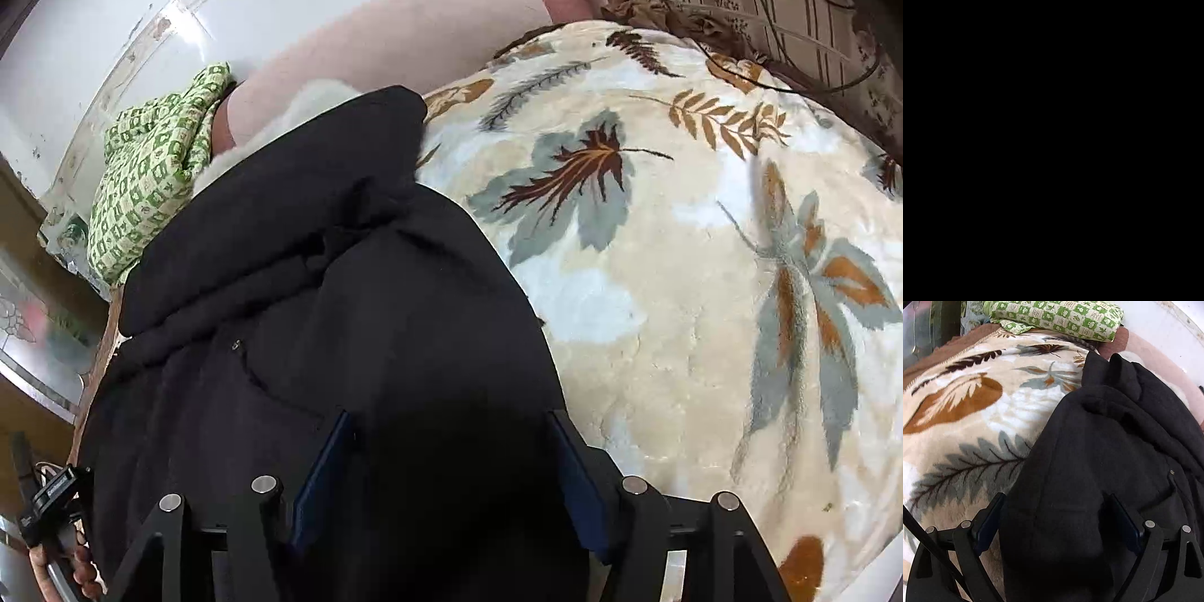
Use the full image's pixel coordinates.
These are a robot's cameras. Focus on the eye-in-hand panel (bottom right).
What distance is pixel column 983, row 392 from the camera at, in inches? 6.4 in.
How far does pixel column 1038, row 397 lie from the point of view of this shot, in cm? 19.8 cm.
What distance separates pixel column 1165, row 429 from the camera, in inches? 7.2 in.
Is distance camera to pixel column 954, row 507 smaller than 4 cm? No.
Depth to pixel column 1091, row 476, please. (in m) 0.121 m.
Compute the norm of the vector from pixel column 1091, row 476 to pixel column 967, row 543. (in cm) 10.7 cm.
